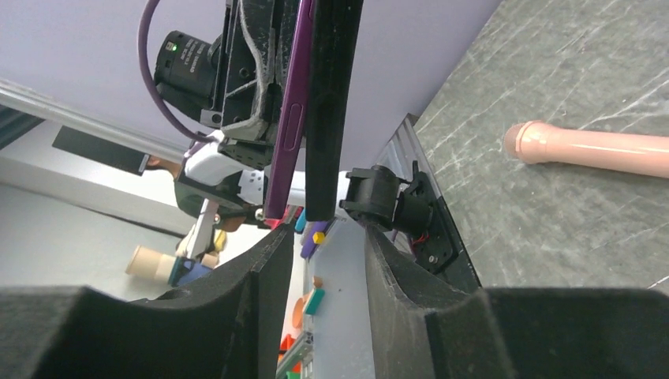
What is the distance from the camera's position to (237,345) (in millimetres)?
72

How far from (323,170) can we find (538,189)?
365 mm

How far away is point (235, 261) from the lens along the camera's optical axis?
0.099m

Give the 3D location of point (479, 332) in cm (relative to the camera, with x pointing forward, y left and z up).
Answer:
(3.3, -1.4, -1.4)

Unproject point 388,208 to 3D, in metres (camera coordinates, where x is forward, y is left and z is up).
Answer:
(0.499, -0.070, -0.030)

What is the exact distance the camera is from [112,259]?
2802 mm

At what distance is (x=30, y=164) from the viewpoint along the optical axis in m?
2.853

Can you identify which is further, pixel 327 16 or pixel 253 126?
pixel 253 126

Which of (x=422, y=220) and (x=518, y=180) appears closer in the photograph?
(x=518, y=180)

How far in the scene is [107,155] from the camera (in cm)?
84.0

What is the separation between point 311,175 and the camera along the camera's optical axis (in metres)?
0.119

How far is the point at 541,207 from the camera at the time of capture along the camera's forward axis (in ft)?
1.264

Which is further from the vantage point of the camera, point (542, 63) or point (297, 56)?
point (542, 63)

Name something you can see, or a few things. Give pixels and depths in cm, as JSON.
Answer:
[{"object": "phone", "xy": [289, 126], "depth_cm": 10.4}, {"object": "case", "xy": [331, 103], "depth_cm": 10.1}]

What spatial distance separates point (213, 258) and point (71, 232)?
3.935 feet

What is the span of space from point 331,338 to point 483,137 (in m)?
0.525

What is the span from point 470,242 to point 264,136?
1.199 feet

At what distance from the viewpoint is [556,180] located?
37.9cm
